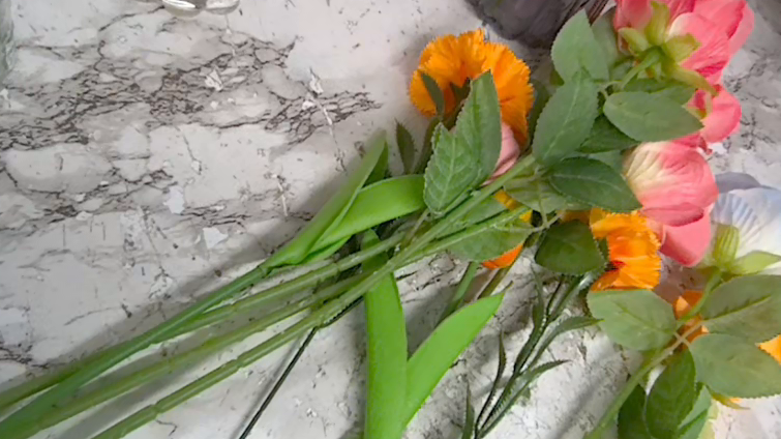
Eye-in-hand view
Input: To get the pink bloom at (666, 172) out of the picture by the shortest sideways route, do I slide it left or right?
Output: right
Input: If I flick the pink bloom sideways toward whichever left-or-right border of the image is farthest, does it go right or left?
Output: left
